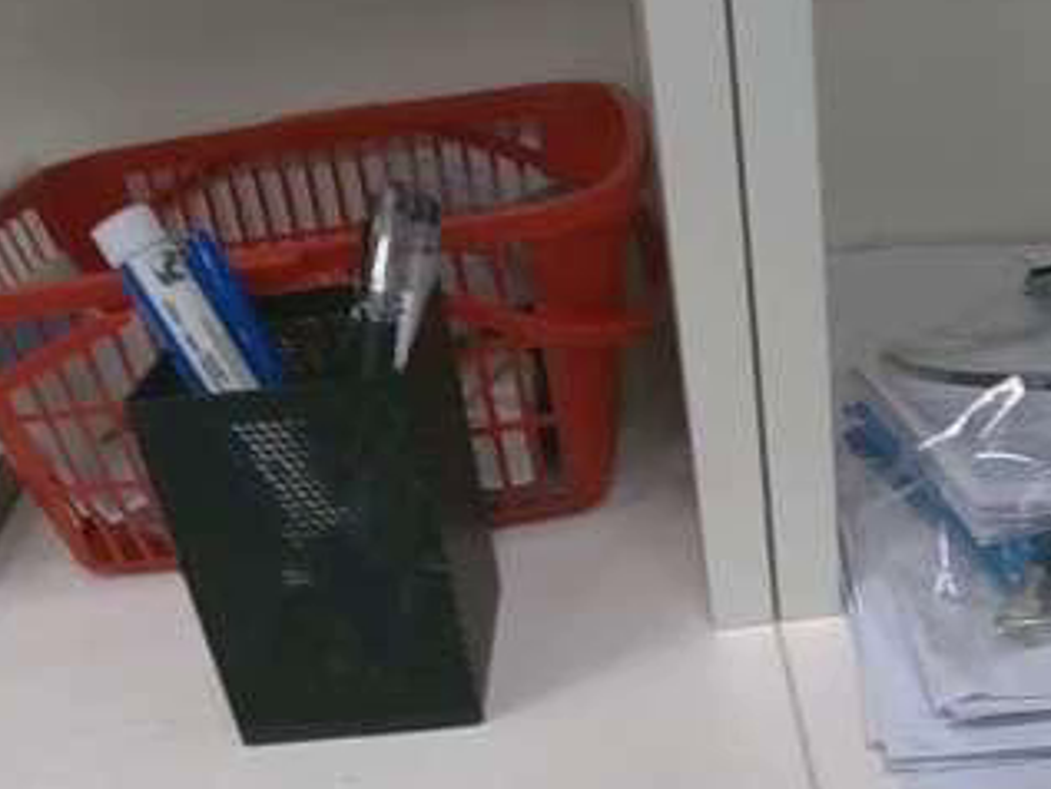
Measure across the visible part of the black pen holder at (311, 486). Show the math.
Physical size ≈ 12.9 cm
Opposite edges: (274, 301), (362, 733)
Size in pixels = √((362 − 274)² + (733 − 301)²) = 441 px
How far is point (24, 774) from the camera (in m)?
0.380
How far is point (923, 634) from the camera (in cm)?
34.9
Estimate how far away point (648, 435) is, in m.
0.498
